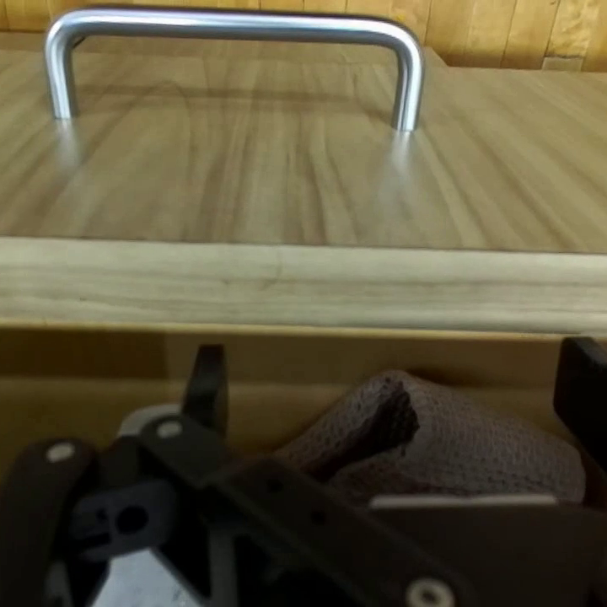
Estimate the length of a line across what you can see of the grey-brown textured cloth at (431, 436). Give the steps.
True size ≈ 12.2 cm
Edge pixels: (298, 437), (553, 436)
Apparent size = √((553 - 298)² + (437 - 436)²) = 255 px
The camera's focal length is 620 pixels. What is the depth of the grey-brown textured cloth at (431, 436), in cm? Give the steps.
Distance = focal length · true size / apparent size = 620 · 12.2 / 255 = 29.7 cm
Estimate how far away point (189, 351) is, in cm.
27.2
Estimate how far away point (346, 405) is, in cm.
29.5
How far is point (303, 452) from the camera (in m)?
0.302
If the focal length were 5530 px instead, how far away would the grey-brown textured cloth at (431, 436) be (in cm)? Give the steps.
Distance = focal length · true size / apparent size = 5530 · 12.2 / 255 = 264.6 cm
